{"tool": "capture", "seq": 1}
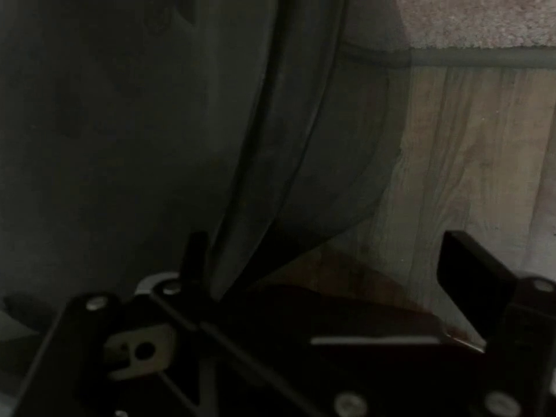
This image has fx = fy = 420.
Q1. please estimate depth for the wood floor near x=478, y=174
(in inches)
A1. 30.1 inches

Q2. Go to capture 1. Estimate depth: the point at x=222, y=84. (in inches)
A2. 7.6 inches

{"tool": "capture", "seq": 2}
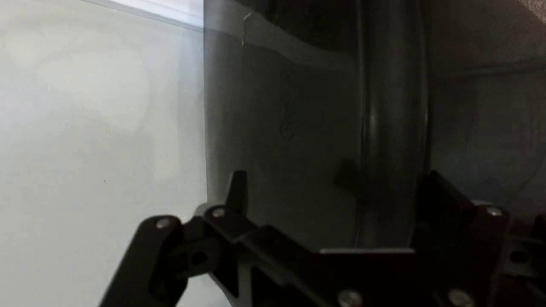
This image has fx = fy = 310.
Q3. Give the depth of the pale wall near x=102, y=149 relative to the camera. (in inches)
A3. 13.4 inches

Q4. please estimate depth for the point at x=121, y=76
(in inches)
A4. 14.1 inches

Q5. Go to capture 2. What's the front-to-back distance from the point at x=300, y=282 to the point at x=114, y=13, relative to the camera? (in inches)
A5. 11.0 inches

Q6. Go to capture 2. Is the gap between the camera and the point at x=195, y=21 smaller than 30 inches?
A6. yes

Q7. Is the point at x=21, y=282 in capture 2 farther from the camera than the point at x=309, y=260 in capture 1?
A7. no

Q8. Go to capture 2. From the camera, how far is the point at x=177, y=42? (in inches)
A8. 15.8 inches

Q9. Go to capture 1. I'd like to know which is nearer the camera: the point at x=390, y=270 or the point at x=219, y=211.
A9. the point at x=219, y=211

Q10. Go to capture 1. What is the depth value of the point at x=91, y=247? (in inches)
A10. 9.3 inches

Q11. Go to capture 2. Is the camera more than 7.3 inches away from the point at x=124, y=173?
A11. yes

